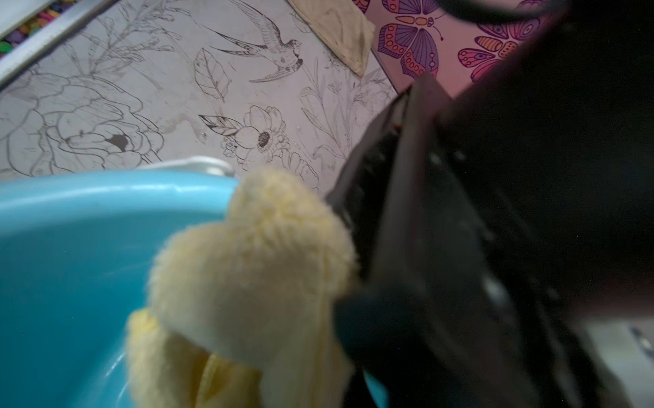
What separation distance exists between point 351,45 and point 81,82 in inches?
15.77

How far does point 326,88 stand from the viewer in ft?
1.34

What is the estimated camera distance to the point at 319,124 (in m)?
0.39

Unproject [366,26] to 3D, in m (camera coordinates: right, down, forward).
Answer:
(0.093, -0.335, 0.473)

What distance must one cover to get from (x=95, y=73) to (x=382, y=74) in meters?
0.49

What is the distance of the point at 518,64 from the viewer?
4.3cm

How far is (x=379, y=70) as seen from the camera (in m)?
0.52

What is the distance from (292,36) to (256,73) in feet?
0.33

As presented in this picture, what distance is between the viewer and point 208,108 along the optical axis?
278 mm

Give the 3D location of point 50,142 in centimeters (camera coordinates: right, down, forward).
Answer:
(-23.0, -4.6, 19.5)

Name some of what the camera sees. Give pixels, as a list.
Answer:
- bucket (71, 248)
- cloth (255, 275)

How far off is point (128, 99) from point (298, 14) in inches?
11.17

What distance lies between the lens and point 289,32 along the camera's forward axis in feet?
1.19

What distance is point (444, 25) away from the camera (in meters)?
0.48

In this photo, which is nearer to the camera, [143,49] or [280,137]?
[143,49]

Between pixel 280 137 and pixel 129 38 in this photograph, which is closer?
pixel 129 38

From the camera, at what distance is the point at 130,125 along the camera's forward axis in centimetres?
23.0
